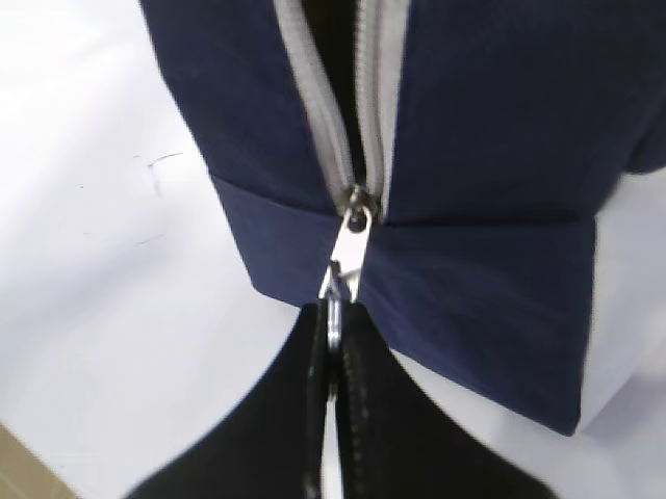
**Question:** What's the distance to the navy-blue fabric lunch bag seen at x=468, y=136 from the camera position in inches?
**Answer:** 3.9 in.

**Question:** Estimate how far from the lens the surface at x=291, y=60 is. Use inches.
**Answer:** 3.7 in.

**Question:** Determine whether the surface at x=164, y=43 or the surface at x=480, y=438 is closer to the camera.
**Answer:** The surface at x=164, y=43.

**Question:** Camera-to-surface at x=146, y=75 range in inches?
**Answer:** 14.5 in.

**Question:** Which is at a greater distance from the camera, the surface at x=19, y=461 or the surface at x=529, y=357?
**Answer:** The surface at x=19, y=461.

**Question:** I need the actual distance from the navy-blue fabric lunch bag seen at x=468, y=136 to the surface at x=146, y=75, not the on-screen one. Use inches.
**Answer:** 12.9 in.

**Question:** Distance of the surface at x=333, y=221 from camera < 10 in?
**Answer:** Yes.

